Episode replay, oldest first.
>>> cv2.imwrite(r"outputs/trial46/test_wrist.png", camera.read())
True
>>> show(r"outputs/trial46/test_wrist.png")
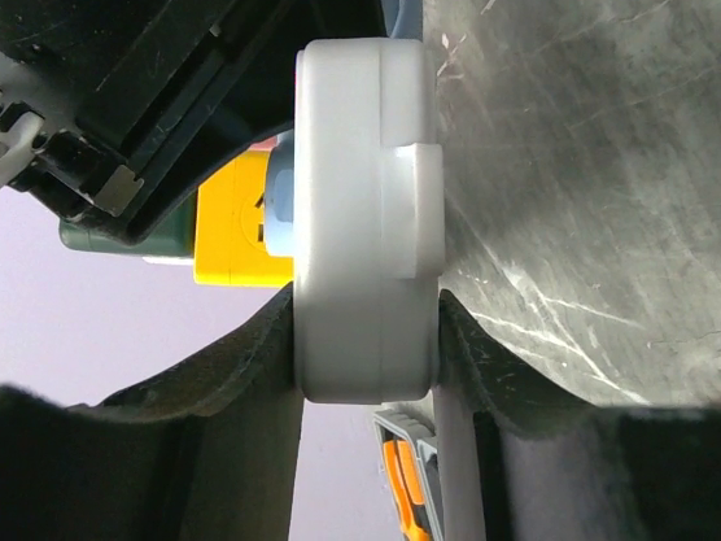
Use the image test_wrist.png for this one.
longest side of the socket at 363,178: 78mm
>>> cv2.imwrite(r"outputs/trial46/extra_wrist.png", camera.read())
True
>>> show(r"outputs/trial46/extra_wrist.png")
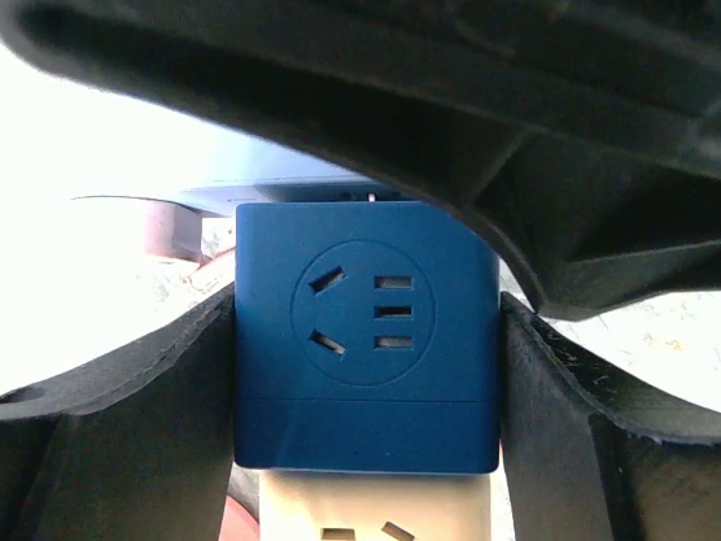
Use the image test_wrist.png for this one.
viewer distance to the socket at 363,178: 116mm
